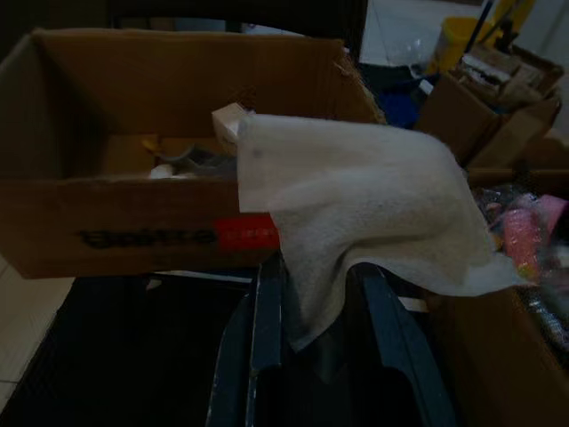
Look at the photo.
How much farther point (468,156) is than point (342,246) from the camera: 0.965 m.
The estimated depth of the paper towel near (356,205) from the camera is 0.095 m.
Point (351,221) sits 0.094 m from the camera.
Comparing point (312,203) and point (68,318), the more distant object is point (68,318).
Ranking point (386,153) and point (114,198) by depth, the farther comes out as point (114,198).
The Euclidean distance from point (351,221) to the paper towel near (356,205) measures 0.005 m.
